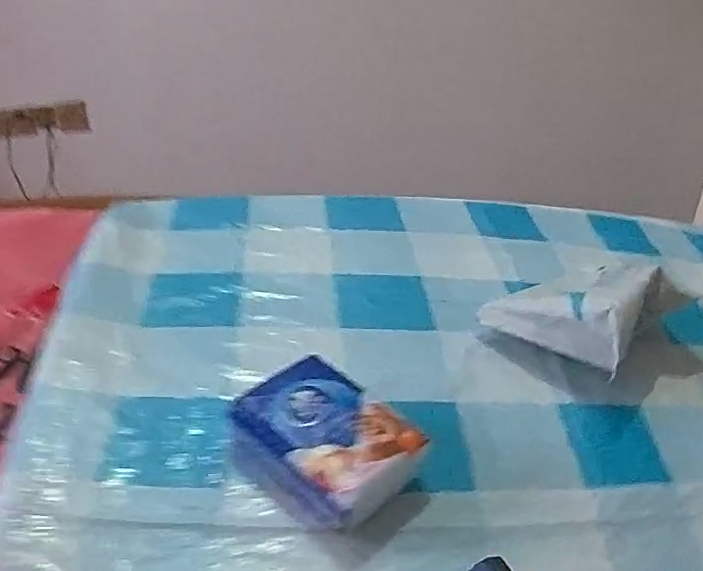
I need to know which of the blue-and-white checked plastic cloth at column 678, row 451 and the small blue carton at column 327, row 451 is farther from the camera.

The blue-and-white checked plastic cloth

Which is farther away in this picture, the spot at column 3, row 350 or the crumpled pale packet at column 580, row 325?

The spot at column 3, row 350

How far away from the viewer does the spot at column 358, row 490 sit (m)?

0.222 m

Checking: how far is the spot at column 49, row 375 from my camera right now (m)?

0.286 m

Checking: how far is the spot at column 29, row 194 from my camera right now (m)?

1.658 m

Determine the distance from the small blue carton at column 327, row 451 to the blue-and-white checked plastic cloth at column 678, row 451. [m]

0.202 m

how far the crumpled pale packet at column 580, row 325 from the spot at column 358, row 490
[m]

0.158 m

